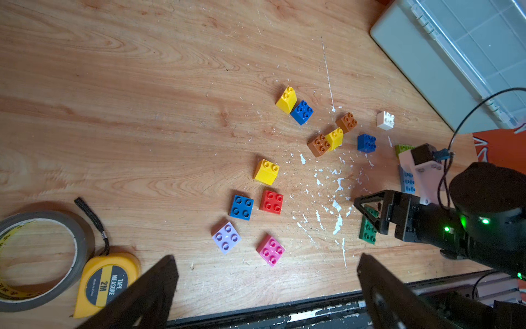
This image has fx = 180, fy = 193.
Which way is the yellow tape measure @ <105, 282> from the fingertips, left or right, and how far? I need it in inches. Centering the tool tip on the yellow tape measure @ <105, 282> calls for a sideways translation of 7.5 inches left.
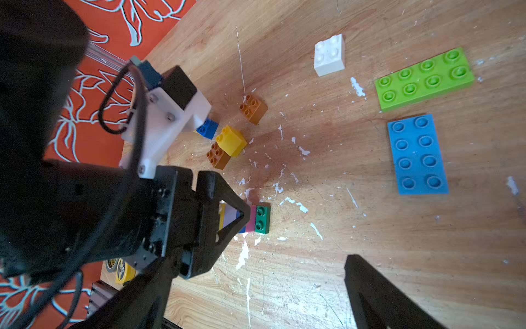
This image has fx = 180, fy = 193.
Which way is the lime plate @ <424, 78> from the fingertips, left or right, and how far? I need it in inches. Centering the tool tip on the lime plate @ <424, 78> calls for a sideways translation of 6.0 inches right.
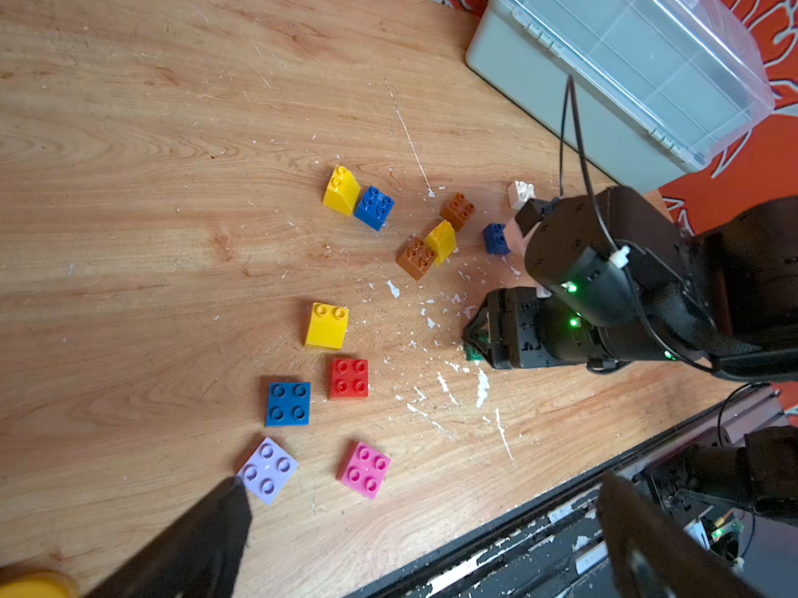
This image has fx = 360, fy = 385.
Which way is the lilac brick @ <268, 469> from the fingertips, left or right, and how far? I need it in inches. Centering the tool tip on the lilac brick @ <268, 469> calls for a sideways translation of 4.4 inches left.
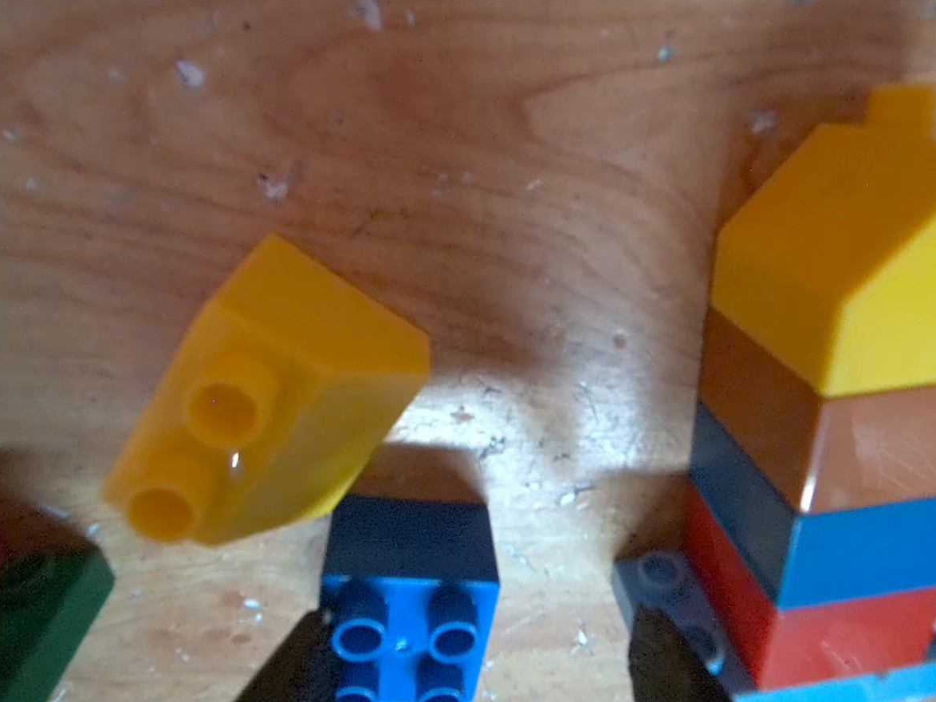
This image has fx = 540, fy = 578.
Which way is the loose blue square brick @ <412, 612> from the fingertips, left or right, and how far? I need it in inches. Centering the tool tip on the loose blue square brick @ <412, 612> calls for a sideways translation of 0.4 inches left.
